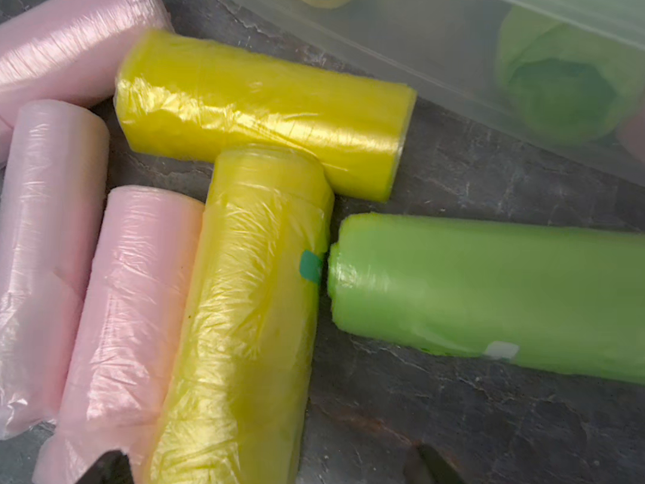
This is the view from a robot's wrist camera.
Prompt: Using column numbers that increase to the right, is the column of the pink roll at (127, 327) the smaller number compared with the green roll at (555, 302)?
Response: Yes.

Prompt: Counting pixel columns from the left edge, does the storage box at (629, 10) come before the middle column?
Response: No.

Prompt: Because of the pink roll at (127, 327), which side of the frame is the risky lane, left or right?
Response: Left.

Prompt: The arm nudges the yellow roll at (246, 340) directly toward the green roll at (555, 302). In which image direction does the yellow roll at (246, 340) move, right or left?
Response: Right.

Prompt: If you read the photo like a line of English text, does the storage box at (629, 10) come before or after the middle?
Response: After.

